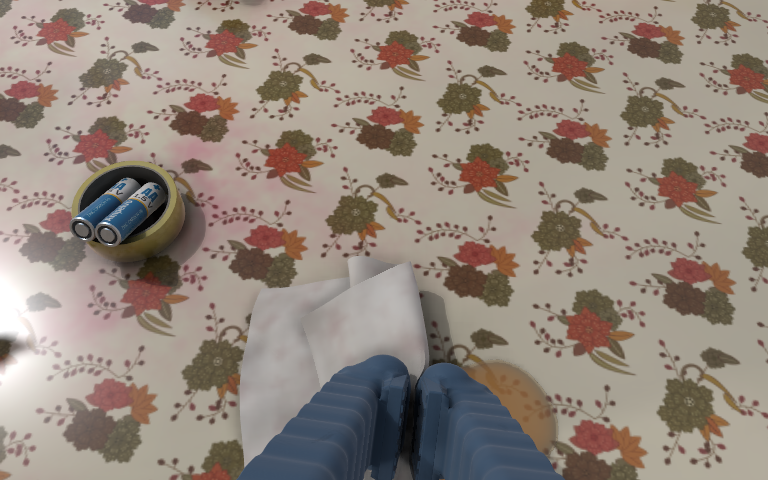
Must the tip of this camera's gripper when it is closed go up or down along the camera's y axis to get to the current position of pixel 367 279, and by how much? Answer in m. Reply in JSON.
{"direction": "up", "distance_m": 0.058}

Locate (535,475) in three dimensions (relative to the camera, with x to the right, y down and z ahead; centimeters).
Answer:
(4.0, 6.2, 17.6)

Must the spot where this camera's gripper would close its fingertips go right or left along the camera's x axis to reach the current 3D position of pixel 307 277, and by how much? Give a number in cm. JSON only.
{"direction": "left", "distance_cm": 5.3}

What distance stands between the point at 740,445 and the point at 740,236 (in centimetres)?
12.1

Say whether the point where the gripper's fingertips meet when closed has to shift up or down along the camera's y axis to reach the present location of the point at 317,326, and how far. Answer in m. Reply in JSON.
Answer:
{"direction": "up", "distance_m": 0.035}

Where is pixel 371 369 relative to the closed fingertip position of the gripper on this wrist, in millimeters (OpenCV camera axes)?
(-17, -22, -9)

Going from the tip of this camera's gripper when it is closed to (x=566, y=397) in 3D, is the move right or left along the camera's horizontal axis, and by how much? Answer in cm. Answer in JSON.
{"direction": "right", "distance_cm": 7.8}

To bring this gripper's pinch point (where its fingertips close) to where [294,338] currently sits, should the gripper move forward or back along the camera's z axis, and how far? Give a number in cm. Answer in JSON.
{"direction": "forward", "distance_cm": 4.1}

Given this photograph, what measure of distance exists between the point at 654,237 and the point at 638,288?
1.41 inches

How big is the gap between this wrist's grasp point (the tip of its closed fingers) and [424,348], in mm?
32

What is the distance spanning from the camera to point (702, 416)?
32.0 cm

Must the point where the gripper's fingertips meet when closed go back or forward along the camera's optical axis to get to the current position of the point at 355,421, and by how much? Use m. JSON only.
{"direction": "back", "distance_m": 0.080}

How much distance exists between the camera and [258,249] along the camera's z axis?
366mm

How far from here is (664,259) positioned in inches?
14.40

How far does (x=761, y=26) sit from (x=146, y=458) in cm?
47.8

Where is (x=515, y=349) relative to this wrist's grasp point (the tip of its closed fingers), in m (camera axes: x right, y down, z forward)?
(0.055, -0.022, 0.044)

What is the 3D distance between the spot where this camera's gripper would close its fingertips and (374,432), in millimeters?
38

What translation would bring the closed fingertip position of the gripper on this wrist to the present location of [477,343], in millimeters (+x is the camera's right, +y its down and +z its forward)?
(36, -25, 46)

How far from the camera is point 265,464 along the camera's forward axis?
0.158 m

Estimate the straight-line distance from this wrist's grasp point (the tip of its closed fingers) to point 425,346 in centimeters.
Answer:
3.4
